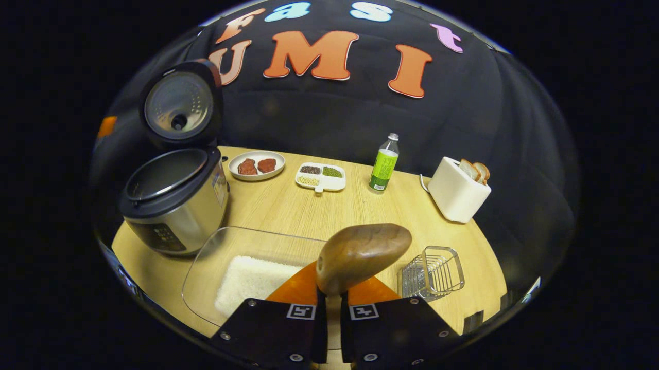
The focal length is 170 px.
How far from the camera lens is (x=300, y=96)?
1.834 ft

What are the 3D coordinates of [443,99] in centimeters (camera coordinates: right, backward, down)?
(50.0, -50.5, -45.0)

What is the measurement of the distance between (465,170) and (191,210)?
0.678 m

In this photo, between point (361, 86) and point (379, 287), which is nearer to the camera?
point (379, 287)

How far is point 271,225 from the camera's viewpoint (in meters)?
0.346

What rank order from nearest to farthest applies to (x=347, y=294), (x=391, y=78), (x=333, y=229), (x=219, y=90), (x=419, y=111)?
1. (x=347, y=294)
2. (x=219, y=90)
3. (x=333, y=229)
4. (x=391, y=78)
5. (x=419, y=111)

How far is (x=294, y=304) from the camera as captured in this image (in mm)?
66

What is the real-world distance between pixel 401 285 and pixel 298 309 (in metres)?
0.238

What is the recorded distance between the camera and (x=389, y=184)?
57.8 centimetres

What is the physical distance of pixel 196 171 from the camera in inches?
7.70

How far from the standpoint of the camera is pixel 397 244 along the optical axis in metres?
0.065

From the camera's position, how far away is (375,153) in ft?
2.323

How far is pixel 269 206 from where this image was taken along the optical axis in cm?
39.8

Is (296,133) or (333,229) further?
(296,133)

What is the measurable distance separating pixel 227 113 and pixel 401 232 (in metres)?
0.839

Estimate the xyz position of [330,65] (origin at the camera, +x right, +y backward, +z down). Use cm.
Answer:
(-0.2, -46.8, -53.6)

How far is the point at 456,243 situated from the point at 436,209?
6.59 inches

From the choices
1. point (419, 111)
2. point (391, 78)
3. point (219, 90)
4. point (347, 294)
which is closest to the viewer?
point (347, 294)

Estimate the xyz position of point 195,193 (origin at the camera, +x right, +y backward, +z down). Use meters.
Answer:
(-0.195, -0.181, 0.008)

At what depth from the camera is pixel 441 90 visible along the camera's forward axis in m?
0.479

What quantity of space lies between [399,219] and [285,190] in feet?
1.089

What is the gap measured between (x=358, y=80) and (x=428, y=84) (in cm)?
30.9
